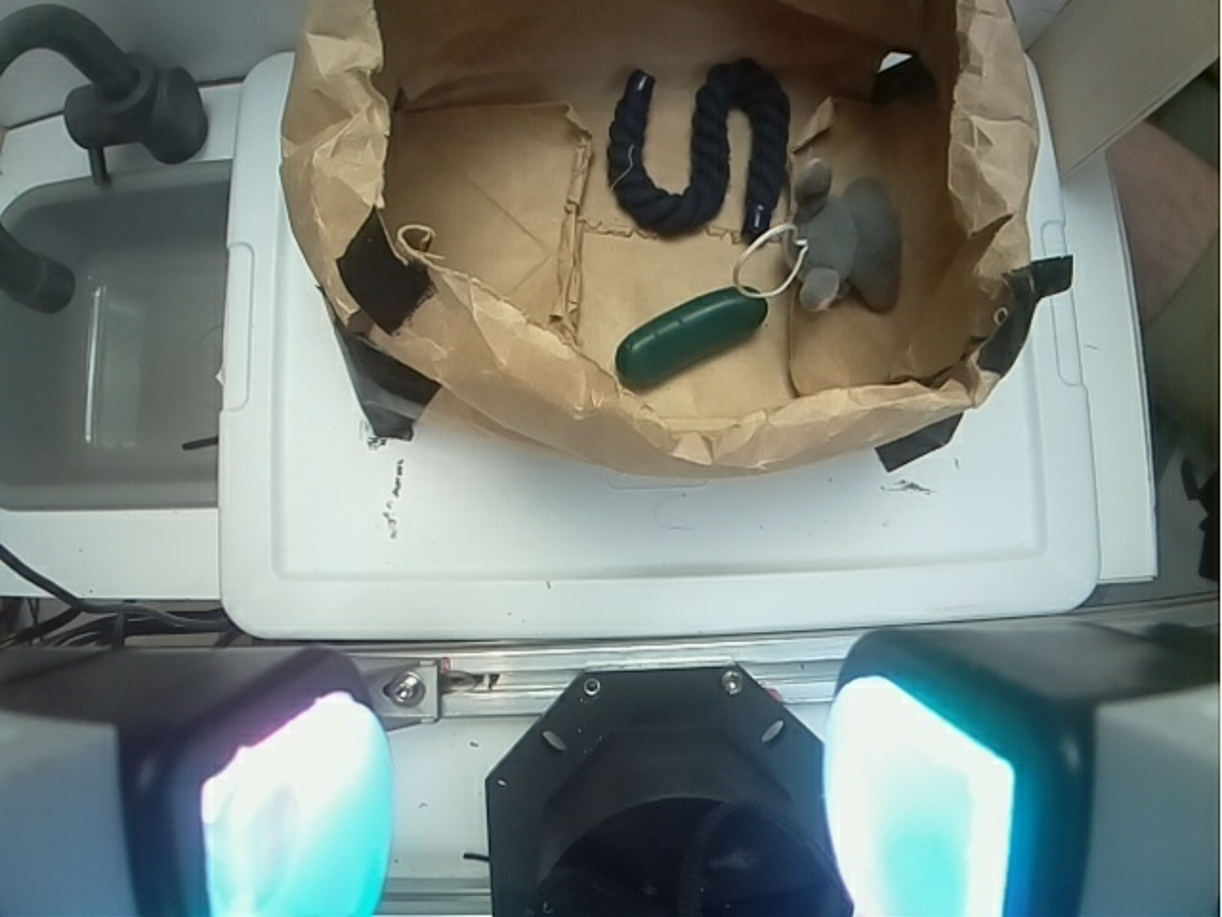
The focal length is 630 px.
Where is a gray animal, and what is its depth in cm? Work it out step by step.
Position in the image: (850, 230)
Opposite edges: (797, 234), (900, 237)
Size in pixels = √((900 − 797)² + (237 − 234)²) = 103 px
True size ≈ 4.6 cm
Distance = focal length × true size / size in pixels = 630 × 4.6 / 103 = 28.1 cm
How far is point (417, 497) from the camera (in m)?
0.292
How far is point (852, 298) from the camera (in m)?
0.281
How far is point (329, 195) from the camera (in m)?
0.182
